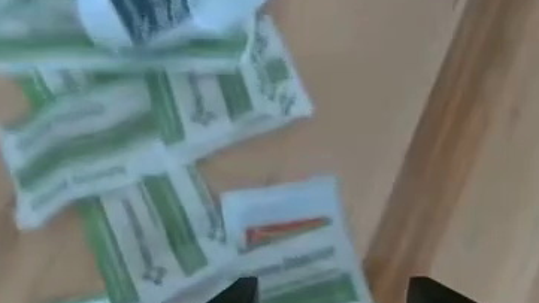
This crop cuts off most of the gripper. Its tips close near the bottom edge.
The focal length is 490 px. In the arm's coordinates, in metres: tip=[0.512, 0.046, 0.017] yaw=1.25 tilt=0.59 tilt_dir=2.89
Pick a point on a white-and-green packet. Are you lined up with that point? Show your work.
White-and-green packet: at (297, 290)
Where the gripper would land: (337, 298)
Offset right in the picture: about -0.010 m
Offset up in the picture: about 0.002 m
Picture right, in the arm's axes = (cos(yaw), sin(yaw)) = (cos(1.25), sin(1.25)) = (0.315, 0.949)
Picture up, in the arm's axes = (-sin(yaw), cos(yaw)) = (-0.949, 0.315)
Move = offset right * picture right + offset up * picture up = -0.010 * (0.315, 0.949) + 0.002 * (-0.949, 0.315) = (-0.005, -0.009) m
New position = tip + move = (0.512, 0.046) + (-0.005, -0.009) = (0.507, 0.037) m
Distance to move = sqrt((-0.005)^2 + (-0.009)^2) = 0.010 m
Lined up (within 0.02 m)? 0.010 < 0.02, so yes
